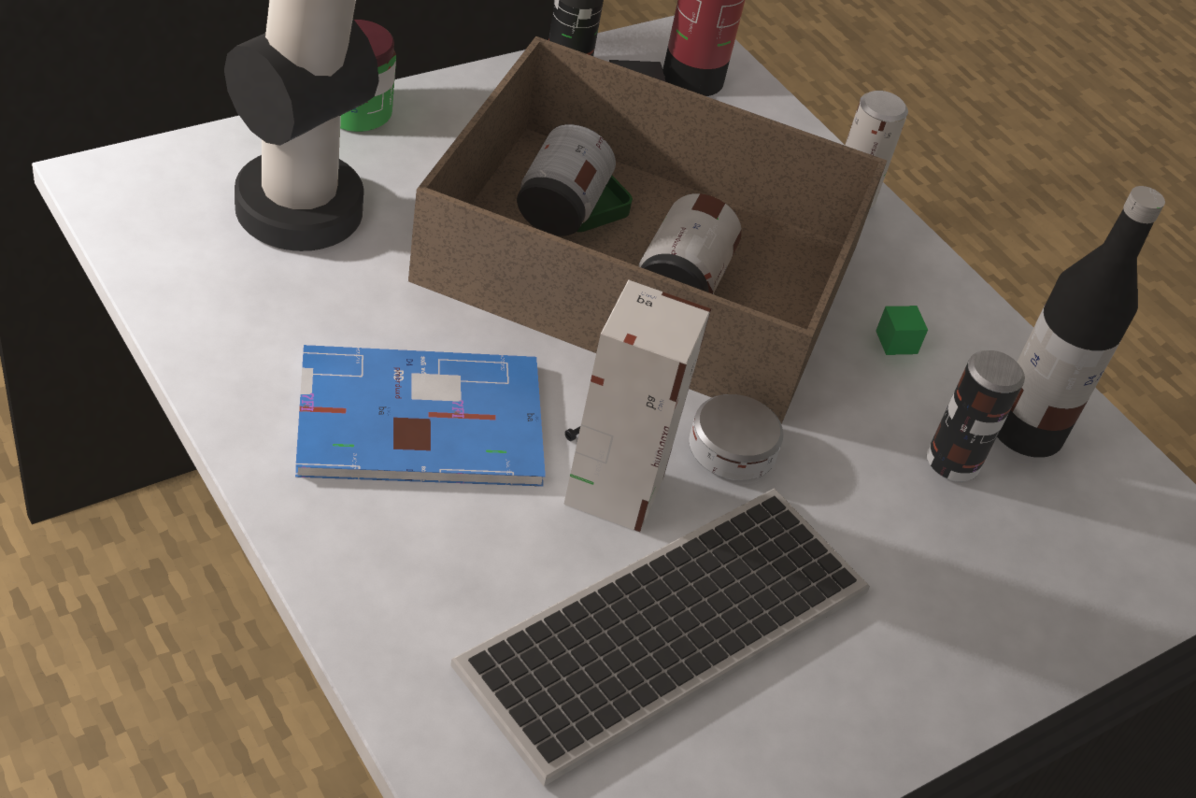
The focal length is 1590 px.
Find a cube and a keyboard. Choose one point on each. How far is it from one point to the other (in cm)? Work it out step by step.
Cube: pixel (902, 330), depth ≈ 160.7 cm
Keyboard: pixel (656, 634), depth ≈ 132.6 cm
Offset in the image plane ≈ 37.1 cm
Depth offset = 160.7 - 132.6 = 28.1 cm
Total distance = √(offset in the image plane² + depth offset²) = √(37.1² + 28.1²) = 46.5 cm
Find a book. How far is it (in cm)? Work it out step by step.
Location: (420, 417)
Edges: (299, 410), (540, 421)
Span in pixels = √((540 - 299)² + (421 - 410)²) = 241 px
Physical span ≈ 22.1 cm
Depth = focal length · physical span / span in pixels = 1590 · 22.1 / 241 = 145.8 cm
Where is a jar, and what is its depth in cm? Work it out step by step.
Location: (694, 242)
Edges: (661, 224), (730, 258)
Span in pixels = √((730 - 661)² + (258 - 224)²) = 77 px
Physical span ≈ 7.7 cm
Depth = focal length · physical span / span in pixels = 1590 · 7.7 / 77 = 159.0 cm
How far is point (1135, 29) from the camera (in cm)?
385.9
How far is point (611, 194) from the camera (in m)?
1.730
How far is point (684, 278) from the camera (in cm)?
156.3
